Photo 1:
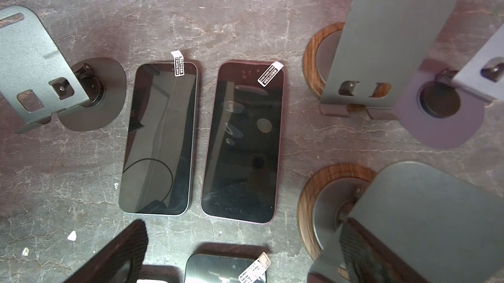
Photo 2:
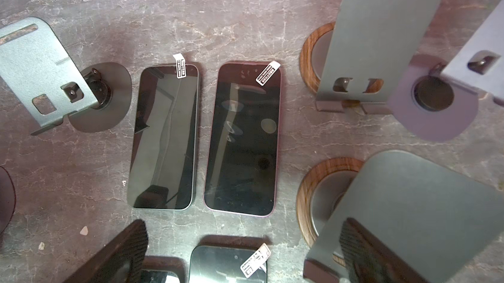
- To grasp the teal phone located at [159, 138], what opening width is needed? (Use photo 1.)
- In reality, the teal phone located at [159, 138] is 7.1 cm wide.
